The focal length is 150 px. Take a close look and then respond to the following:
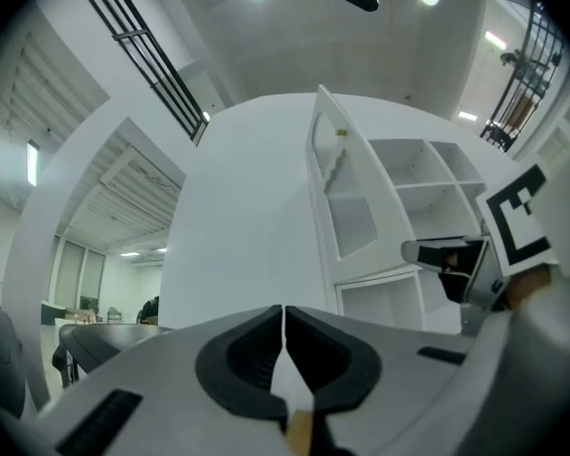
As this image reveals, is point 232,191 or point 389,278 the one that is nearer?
point 389,278

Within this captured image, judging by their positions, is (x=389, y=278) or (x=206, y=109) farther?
(x=206, y=109)

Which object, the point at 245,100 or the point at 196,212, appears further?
the point at 245,100

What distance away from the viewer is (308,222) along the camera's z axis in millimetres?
816

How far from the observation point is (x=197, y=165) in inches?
53.68

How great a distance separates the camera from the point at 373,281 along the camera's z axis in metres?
0.421

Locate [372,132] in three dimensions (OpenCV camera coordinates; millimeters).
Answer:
(714, -778, 1011)

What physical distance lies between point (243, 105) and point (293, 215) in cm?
211.1

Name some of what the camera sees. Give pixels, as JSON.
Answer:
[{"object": "cabinet door", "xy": [348, 196]}]

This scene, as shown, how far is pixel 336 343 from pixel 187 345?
6.8 centimetres

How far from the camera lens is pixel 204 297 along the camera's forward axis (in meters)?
0.774

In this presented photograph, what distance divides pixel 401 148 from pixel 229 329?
3.497ft

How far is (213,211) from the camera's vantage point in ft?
3.343

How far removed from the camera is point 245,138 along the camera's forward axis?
4.371ft

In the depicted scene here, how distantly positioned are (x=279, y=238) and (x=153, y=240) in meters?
3.990

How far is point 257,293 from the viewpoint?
72.1cm

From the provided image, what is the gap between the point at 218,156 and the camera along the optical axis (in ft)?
4.311

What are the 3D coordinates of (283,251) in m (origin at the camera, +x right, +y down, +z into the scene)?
(-0.010, 0.124, 0.782)
